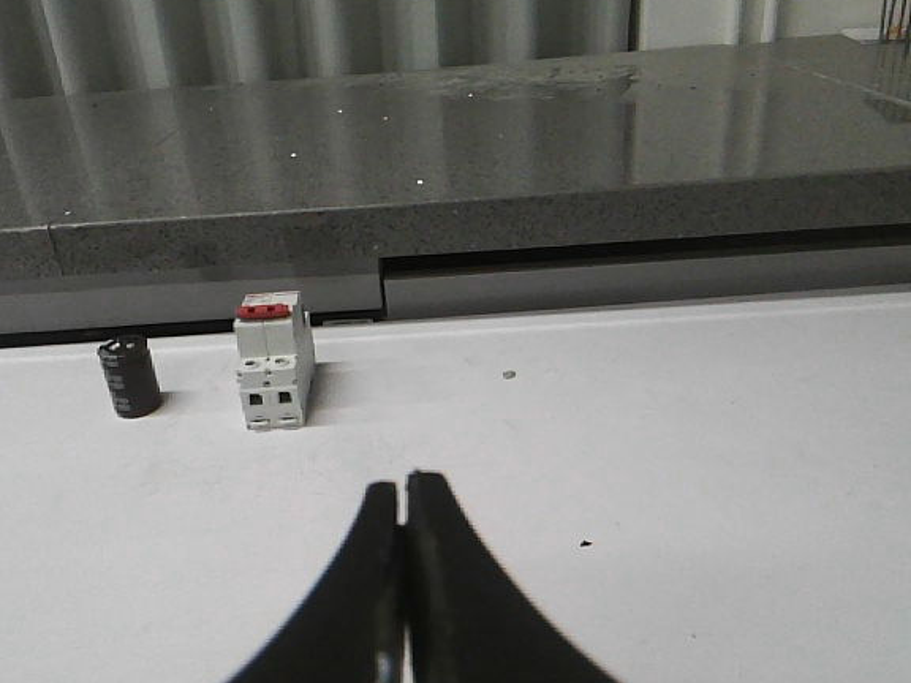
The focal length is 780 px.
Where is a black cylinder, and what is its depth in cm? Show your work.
Pixel: (125, 358)
Edge pixels: (119, 338), (142, 415)
Size in the image = sqrt((142 - 119)^2 + (415 - 338)^2) = 80 px
Real size: about 5.1 cm
Depth = focal length * real size / size in the image = 780 * 5.1 / 80 = 49.7 cm
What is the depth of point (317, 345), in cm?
57.0
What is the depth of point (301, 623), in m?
0.076
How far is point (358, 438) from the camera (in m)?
0.460
